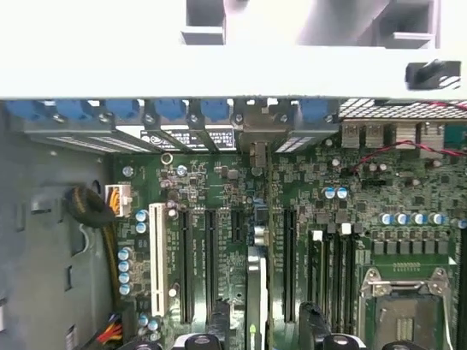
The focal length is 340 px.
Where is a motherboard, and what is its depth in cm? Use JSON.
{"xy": [246, 222], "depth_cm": 26.6}
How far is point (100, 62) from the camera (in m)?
0.11
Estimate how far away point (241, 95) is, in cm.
11.3
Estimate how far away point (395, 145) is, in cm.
22.2
